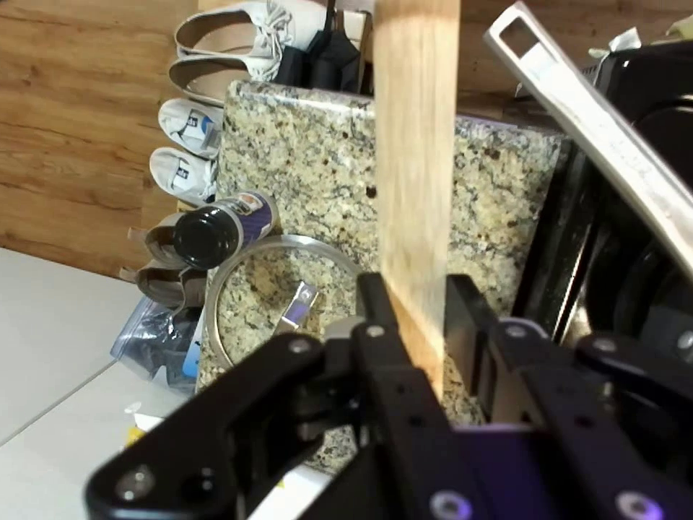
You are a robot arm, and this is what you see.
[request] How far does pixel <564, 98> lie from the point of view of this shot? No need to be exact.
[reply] roughly 25 cm
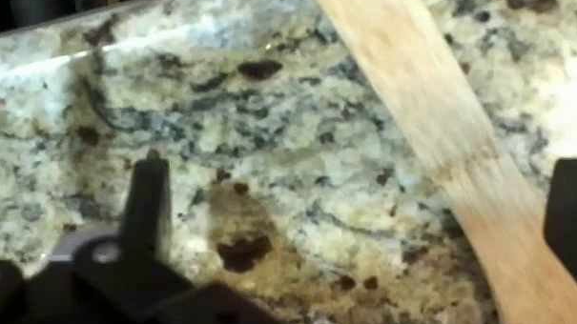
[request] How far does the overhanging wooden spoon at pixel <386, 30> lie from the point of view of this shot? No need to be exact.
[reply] roughly 17 cm
